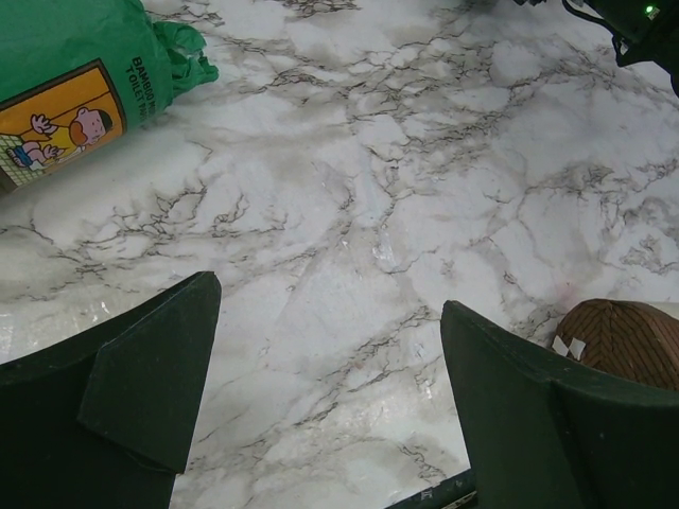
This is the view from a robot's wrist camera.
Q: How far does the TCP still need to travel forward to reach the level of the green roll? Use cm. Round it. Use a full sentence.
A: Depth-wise, along the approach, the green roll lies in front of the fingers by 10 centimetres.
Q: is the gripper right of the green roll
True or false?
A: True.
